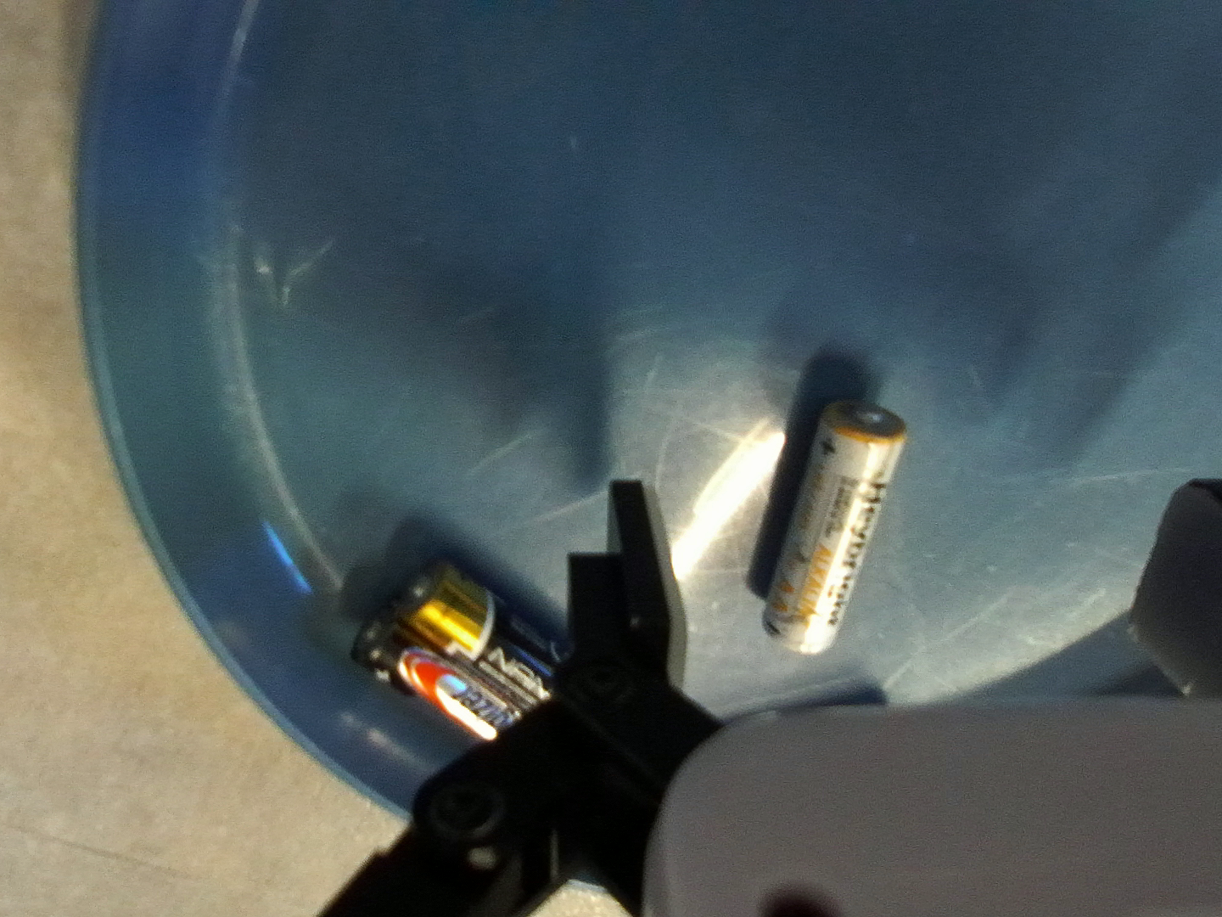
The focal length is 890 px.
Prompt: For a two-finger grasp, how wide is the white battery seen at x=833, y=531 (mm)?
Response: I'd put it at 14 millimeters.

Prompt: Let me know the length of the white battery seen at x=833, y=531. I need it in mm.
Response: That's around 50 millimeters.

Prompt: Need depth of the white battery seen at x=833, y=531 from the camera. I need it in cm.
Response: Approximately 16.1 centimeters.

